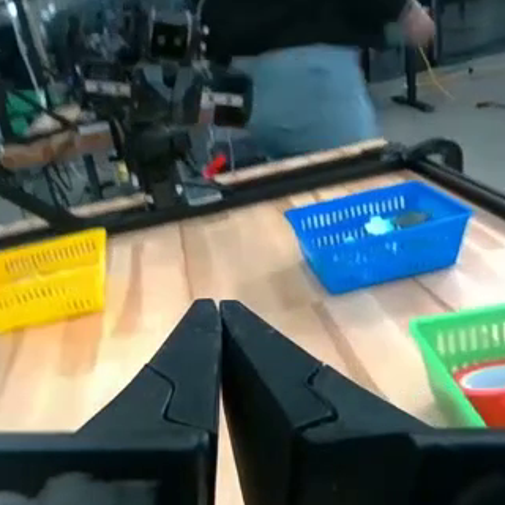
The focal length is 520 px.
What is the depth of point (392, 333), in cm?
42.6
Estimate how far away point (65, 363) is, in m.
0.49
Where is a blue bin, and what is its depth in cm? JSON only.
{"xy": [359, 259], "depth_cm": 48.1}
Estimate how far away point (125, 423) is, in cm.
6.0
